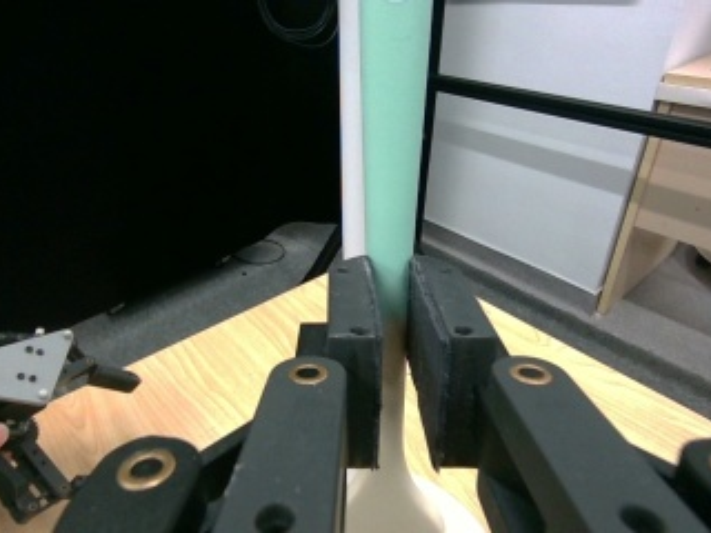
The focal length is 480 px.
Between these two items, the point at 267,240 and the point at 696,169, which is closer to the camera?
the point at 696,169

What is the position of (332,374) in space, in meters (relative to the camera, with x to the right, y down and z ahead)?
(-0.003, 0.015, 0.068)

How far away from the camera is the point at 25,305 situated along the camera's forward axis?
1295mm

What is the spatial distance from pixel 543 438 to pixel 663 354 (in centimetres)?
160.1

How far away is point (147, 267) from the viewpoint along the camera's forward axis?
59.41 inches

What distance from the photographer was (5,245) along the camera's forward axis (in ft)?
3.927

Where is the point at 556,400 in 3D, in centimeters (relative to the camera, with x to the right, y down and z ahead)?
(2.6, 1.7, 6.2)

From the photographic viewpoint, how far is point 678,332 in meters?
1.466

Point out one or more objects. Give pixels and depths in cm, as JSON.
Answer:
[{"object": "teal handle", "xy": [394, 143], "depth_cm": 8.7}]

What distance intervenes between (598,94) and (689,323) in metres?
0.773

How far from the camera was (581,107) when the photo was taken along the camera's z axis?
1.080m

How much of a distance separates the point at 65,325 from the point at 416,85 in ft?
5.221

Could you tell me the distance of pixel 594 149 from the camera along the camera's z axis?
135.4cm

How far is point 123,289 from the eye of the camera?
1.482m

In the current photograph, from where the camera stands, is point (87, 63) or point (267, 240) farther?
point (267, 240)

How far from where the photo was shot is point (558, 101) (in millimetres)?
1116

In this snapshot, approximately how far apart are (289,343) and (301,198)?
132.6cm

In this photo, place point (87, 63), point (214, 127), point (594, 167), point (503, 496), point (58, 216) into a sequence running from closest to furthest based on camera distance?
1. point (503, 496)
2. point (87, 63)
3. point (58, 216)
4. point (594, 167)
5. point (214, 127)
